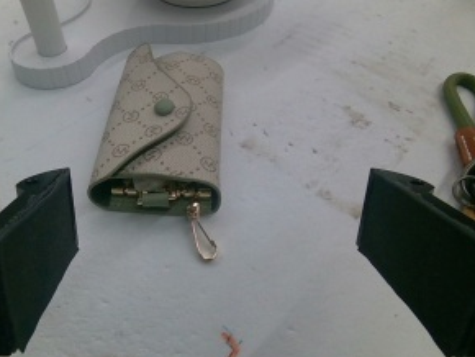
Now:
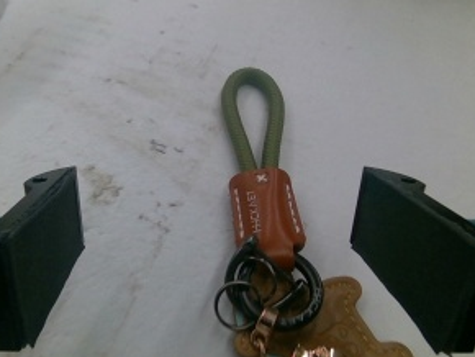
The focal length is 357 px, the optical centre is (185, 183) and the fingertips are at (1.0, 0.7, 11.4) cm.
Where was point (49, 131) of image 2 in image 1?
[316, 82]
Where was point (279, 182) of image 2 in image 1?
out of view
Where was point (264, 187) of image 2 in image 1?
out of view
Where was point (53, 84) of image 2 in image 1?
[314, 57]
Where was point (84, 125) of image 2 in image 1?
[340, 83]
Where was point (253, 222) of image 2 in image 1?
out of view
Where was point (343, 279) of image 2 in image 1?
out of view
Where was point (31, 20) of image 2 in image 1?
[292, 17]
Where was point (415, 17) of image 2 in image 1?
out of view
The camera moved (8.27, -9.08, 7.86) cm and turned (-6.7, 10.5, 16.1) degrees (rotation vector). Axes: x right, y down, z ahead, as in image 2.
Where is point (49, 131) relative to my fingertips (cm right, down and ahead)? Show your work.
Same point in image 1: (316, 82)
Lens distortion: small
Without the rotation = (316, 82) rotated by (6.7, -10.5, -16.1) degrees = (212, 17)
Shift in x = 212 - 49 = 163 px
Pixels from centre = 212 - 185 = 27 px
Depth = (focal length · move right - pixels from centre · move ahead) / shift = (357 · 8.27 - 27 · 7.86) / 163 = (2952.39 - 212.22) / 163 = 2740.17 / 163 = 16.8 cm
Right of the camera = (x - centre x) · depth / focal length = (49 - 185) · 16.8 / 357 = -6.4 cm
Down from the camera = (y - centre y) · depth / focal length = (131 - 183) · 16.8 / 357 = -2.4 cm
From the fingertips = (right, down, depth) - fingertips = (-6.4, -2.4, 16.8) - (1.0, 0.7, 11.4) = (-7.4, -3.1, 5.4) cm
If I closed now, would that point be between the fingertips? no
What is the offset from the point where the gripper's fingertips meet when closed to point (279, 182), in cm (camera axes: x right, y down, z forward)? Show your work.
Same point in image 1: out of view, so can't triangulate
Depth by eye ≈ 13.5 cm
Right of the camera = (x - centre x) · depth / focal length = (279 - 185) · 13.5 / 357 = 3.6 cm
Down from the camera = (y - centre y) · depth / focal length = (182 - 183) · 13.5 / 357 = 0.0 cm
From the fingertips = (right, down, depth) - fingertips = (3.6, 0.0, 13.5) - (1.0, 0.7, 11.4) = (2.6, -0.7, 2.1) cm
If I closed now, would that point be between the fingertips? no
